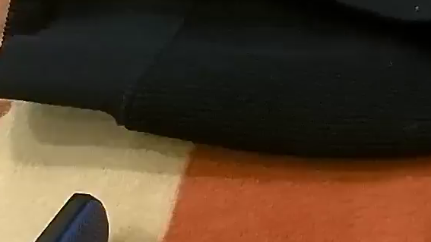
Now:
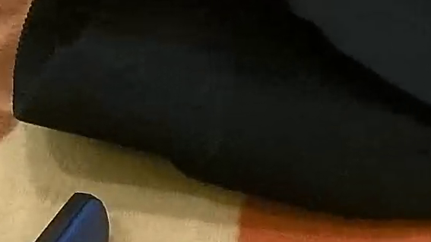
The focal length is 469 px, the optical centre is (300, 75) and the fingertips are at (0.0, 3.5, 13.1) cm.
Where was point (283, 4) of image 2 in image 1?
out of view
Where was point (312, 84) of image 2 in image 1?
[281, 27]
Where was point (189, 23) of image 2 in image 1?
out of view
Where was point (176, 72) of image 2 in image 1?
[117, 37]
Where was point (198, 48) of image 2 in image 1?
[149, 16]
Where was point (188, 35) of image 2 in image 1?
[142, 6]
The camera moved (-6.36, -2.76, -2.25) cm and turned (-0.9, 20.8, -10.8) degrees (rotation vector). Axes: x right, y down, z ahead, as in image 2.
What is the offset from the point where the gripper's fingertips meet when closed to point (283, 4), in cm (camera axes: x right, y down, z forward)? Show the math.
Match in image 1: out of view, so can't triangulate
Depth by eye ~ 15.9 cm
Right of the camera = (x - centre x) * depth / focal length = (283 - 300) * 15.9 / 469 = -0.6 cm
Down from the camera = (y - centre y) * depth / focal length = (4 - 75) * 15.9 / 469 = -2.4 cm
From the fingertips = (right, down, depth) - fingertips = (-0.6, -2.4, 15.9) - (0.0, 3.5, 13.1) = (-0.6, -5.9, 2.8) cm
Is that point where the fingertips would close? no
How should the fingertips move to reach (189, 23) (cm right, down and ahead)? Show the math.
Match in image 1: out of view, so can't triangulate
Depth by eye ~ 15.0 cm
Right of the camera = (x - centre x) * depth / focal length = (189 - 300) * 15.0 / 469 = -3.6 cm
Down from the camera = (y - centre y) * depth / focal length = (23 - 75) * 15.0 / 469 = -1.7 cm
From the fingertips = (right, down, depth) - fingertips = (-3.6, -1.7, 15.0) - (0.0, 3.5, 13.1) = (-3.6, -5.2, 1.9) cm
Is that point where the fingertips would close? no
